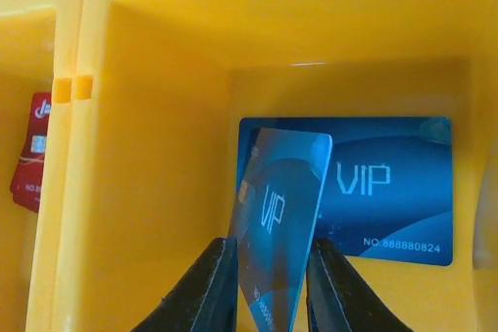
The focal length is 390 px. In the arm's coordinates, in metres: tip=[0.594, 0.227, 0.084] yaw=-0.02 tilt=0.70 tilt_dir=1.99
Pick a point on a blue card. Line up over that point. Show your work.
Blue card: pixel (276, 204)
Where the gripper would land: (271, 257)
Gap right in the image ~ 0.001 m
Gap up in the image ~ 0.012 m
Image right, in the arm's axes = (cos(yaw), sin(yaw)) = (cos(-0.02), sin(-0.02)) = (1.000, -0.020)
Image up, in the arm's axes = (-sin(yaw), cos(yaw)) = (0.020, 1.000)
Move = gap right * image right + gap up * image up = 0.001 * (1.000, -0.020) + 0.012 * (0.020, 1.000) = (0.001, 0.012) m
Goal = tip + move = (0.594, 0.227) + (0.001, 0.012) = (0.595, 0.239) m
Distance to move = sqrt(0.001**2 + 0.012**2) = 0.012 m
Lined up to begin with (within 0.02 m)? 0.012 < 0.02, so yes
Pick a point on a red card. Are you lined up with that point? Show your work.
Red card: pixel (26, 182)
Where the gripper would land: (271, 257)
Gap right in the image ~ -0.148 m
Gap up in the image ~ 0.018 m
Image right, in the arm's axes = (cos(yaw), sin(yaw)) = (cos(-0.02), sin(-0.02)) = (1.000, -0.020)
Image up, in the arm's axes = (-sin(yaw), cos(yaw)) = (0.020, 1.000)
Move = gap right * image right + gap up * image up = -0.148 * (1.000, -0.020) + 0.018 * (0.020, 1.000) = (-0.148, 0.021) m
Goal = tip + move = (0.594, 0.227) + (-0.148, 0.021) = (0.446, 0.248) m
Distance to move = sqrt((-0.148)**2 + 0.021**2) = 0.149 m
Lined up (within 0.02 m)? 0.149 >= 0.02, so no
